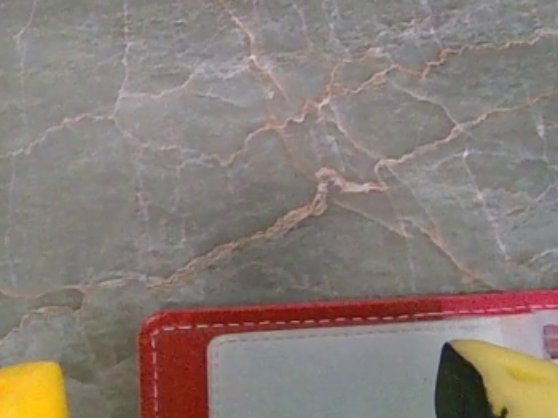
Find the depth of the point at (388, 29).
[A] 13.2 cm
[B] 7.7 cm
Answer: [A]
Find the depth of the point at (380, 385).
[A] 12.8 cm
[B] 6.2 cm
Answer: [A]
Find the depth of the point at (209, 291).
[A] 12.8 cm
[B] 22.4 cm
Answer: [A]
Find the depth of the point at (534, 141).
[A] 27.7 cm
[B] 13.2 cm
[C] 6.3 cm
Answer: [B]
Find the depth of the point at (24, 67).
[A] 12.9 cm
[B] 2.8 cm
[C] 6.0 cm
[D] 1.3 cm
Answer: [A]
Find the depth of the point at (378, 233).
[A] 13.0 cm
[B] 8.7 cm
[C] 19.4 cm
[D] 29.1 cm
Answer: [A]
